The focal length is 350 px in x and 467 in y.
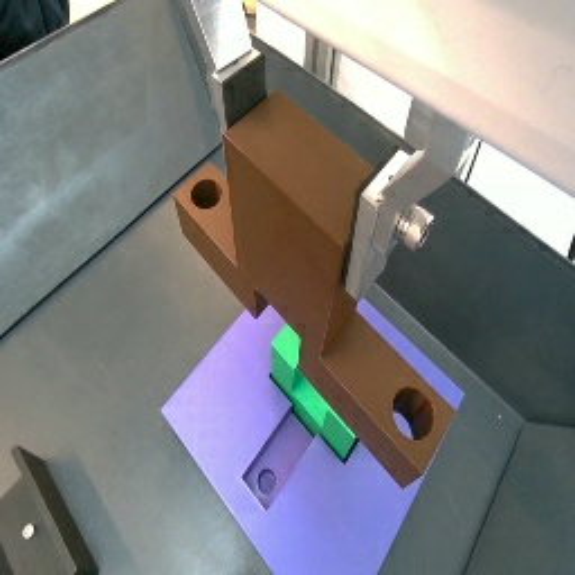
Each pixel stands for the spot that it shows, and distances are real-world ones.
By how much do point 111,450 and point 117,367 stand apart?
77 mm

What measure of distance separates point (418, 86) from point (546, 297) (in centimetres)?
36.9

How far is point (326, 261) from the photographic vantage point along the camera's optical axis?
5.07 inches

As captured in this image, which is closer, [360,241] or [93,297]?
[360,241]

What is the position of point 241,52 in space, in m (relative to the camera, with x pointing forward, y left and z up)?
(0.140, 0.016, 0.070)

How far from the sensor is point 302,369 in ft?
0.677

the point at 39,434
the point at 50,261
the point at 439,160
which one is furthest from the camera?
the point at 50,261

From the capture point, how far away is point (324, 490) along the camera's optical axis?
0.335m

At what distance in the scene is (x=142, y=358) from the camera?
444 millimetres

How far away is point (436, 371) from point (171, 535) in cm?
31.3

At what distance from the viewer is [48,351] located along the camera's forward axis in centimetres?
44.5

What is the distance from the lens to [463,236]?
392mm

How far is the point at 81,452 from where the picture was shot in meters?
0.397

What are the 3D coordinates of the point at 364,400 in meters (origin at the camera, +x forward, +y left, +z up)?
(0.171, -0.041, -0.042)

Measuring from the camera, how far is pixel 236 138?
13.9 centimetres

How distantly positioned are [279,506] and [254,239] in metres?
0.238

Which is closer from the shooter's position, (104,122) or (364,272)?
(364,272)

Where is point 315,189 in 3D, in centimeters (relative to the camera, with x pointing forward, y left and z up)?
(12.9, -1.3, 2.7)

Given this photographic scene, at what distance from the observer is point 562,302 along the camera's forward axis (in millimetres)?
341

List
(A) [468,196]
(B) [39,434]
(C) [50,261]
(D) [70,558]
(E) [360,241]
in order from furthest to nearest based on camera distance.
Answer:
1. (C) [50,261]
2. (B) [39,434]
3. (A) [468,196]
4. (D) [70,558]
5. (E) [360,241]

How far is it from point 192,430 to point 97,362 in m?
0.168

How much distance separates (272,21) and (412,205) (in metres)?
0.510
